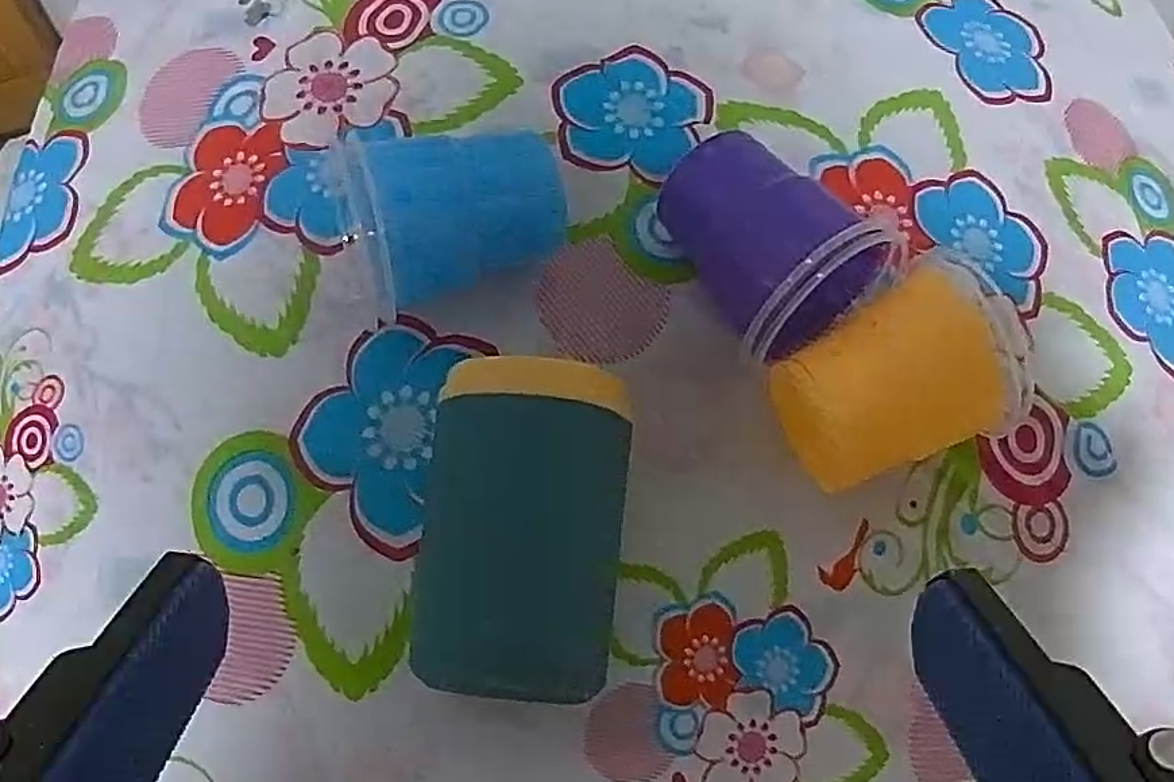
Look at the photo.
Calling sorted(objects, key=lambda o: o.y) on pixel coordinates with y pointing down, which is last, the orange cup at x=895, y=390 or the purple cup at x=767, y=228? the orange cup
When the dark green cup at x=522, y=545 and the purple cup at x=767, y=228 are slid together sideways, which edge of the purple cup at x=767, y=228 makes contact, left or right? left
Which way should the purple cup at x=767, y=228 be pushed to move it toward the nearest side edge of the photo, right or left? right
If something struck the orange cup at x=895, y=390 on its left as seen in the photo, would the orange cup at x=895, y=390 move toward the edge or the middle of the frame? the edge
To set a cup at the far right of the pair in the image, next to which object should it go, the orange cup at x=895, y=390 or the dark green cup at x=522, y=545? the orange cup
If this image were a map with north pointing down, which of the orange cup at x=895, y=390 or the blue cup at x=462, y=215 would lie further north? the orange cup
